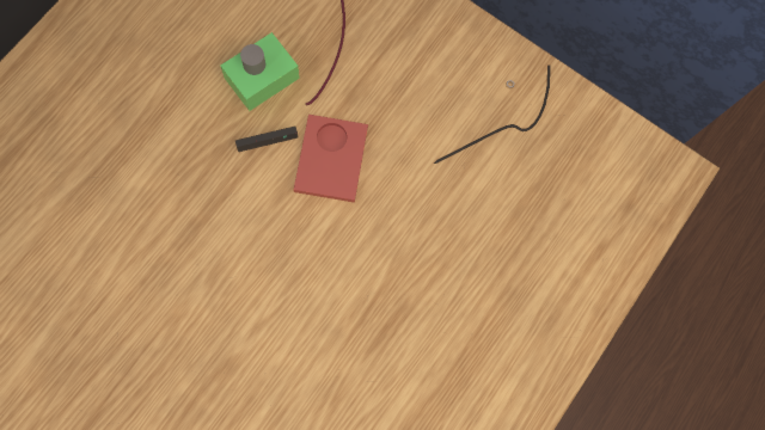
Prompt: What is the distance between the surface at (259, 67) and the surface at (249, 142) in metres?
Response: 0.09 m

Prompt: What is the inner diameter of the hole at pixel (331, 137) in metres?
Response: 0.04 m

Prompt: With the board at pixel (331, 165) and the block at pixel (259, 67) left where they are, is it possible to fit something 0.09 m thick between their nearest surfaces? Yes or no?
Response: no

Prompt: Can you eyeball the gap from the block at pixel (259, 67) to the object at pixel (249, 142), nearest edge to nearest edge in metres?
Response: 0.04 m

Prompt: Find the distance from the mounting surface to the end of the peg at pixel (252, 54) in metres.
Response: 0.03 m

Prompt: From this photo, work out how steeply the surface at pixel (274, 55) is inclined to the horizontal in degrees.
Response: 0°

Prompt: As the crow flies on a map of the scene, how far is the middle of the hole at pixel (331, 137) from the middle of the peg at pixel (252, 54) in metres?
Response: 0.13 m

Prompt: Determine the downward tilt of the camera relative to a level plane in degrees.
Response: 75°

